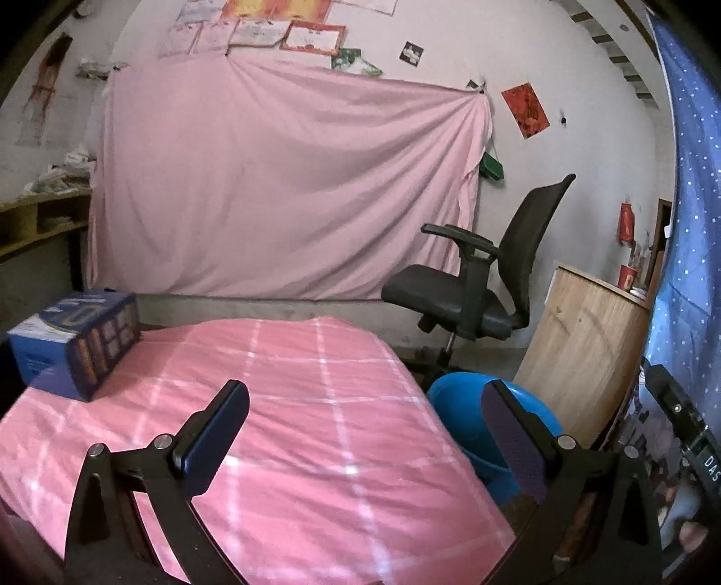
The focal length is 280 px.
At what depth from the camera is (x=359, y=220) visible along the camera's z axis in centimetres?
118.7

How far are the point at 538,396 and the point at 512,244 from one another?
52.5cm

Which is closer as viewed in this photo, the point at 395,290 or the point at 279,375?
the point at 279,375

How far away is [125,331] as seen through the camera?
280 millimetres

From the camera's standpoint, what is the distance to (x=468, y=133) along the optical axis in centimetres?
110.2

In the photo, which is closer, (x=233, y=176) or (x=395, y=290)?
(x=395, y=290)

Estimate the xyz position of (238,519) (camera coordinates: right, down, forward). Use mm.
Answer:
(-93, 164, 145)

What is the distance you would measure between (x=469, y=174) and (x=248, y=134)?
1019 mm

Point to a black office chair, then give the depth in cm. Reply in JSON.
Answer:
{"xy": [478, 279], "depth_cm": 65.8}

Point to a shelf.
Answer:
[41, 221]

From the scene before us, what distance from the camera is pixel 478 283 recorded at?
2.166 ft

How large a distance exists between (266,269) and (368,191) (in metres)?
0.57

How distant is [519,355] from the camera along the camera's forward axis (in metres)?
1.65

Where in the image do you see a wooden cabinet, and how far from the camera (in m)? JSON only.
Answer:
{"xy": [581, 351], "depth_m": 0.595}

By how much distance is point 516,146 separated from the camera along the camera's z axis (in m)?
1.23

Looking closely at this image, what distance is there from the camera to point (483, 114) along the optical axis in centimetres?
106.0

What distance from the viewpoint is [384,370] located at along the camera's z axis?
39.8cm

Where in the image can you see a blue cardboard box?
(77, 342)

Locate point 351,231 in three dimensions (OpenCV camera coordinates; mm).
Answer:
(-45, -322, 1194)

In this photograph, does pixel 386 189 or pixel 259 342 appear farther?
pixel 386 189

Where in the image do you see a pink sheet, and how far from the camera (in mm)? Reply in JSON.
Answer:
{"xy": [280, 180], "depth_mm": 1054}

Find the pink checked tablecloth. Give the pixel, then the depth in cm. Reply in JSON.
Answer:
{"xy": [293, 405], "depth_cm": 28.3}

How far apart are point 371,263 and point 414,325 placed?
45.7 cm
